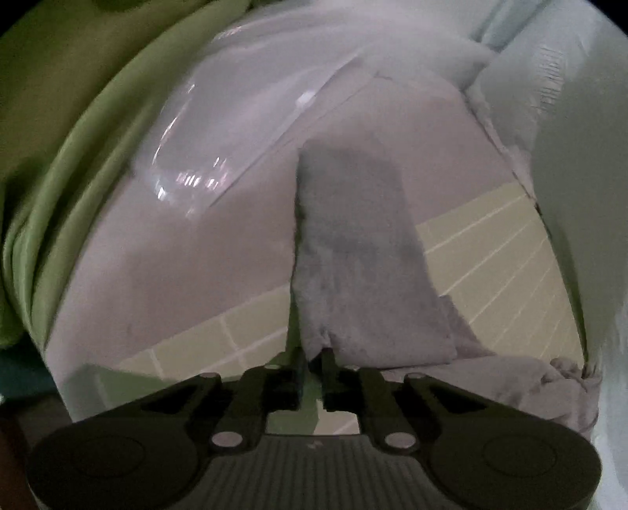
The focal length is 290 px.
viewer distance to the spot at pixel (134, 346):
17.1 centimetres
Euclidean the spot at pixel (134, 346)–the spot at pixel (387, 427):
17.6 centimetres
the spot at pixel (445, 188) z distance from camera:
31.2 centimetres
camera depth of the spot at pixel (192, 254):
19.0 centimetres
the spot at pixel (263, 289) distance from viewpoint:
19.9 centimetres
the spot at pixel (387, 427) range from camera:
6.4 centimetres
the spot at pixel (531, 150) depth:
32.2 centimetres
